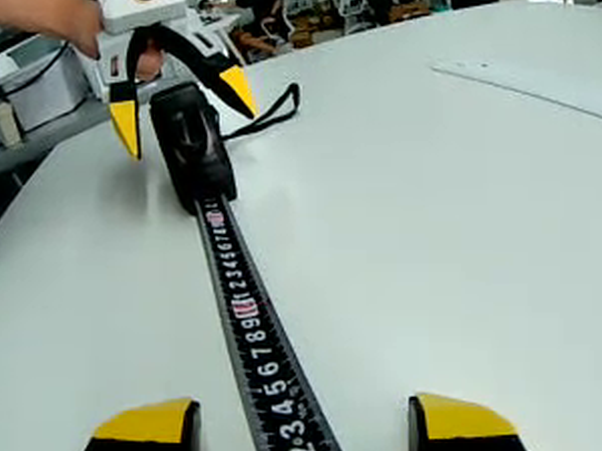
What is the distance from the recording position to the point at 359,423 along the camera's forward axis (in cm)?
13.4

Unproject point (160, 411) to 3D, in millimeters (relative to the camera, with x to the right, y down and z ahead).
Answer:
(-37, 49, 99)

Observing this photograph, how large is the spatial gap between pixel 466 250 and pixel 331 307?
0.070 meters

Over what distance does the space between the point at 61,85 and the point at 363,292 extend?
1.528 meters

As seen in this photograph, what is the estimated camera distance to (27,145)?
1.198 metres

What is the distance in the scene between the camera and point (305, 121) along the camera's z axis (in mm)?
412

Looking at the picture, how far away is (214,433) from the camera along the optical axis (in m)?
0.144

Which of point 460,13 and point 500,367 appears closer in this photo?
point 500,367

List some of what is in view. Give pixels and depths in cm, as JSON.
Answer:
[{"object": "blade", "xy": [258, 345], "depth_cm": 16.4}]

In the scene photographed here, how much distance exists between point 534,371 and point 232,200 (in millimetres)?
229

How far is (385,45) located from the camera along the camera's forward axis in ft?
2.169

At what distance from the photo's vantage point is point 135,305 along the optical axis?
0.736 feet

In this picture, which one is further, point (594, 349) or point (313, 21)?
point (313, 21)

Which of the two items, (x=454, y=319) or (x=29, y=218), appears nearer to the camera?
(x=454, y=319)

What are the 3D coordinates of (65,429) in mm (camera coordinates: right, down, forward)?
(-105, 93, 154)

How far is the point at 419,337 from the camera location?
15.9 cm

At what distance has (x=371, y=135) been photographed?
0.338 meters

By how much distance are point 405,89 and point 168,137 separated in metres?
0.263
